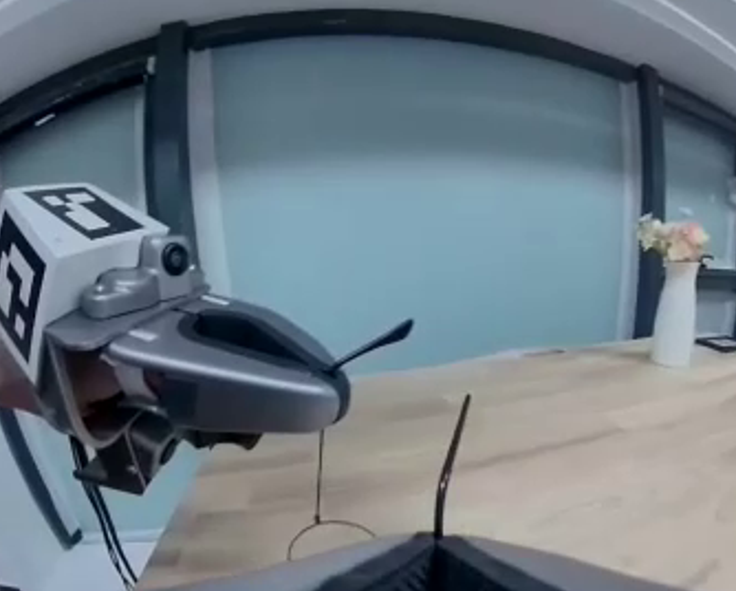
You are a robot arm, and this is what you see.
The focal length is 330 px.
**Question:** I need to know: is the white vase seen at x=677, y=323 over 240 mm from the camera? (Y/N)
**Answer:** Y

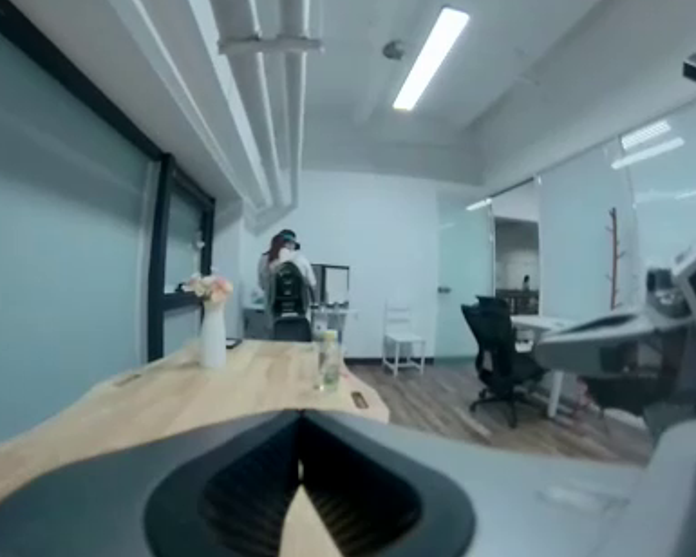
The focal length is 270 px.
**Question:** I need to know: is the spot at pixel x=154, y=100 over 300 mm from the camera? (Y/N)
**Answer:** Y

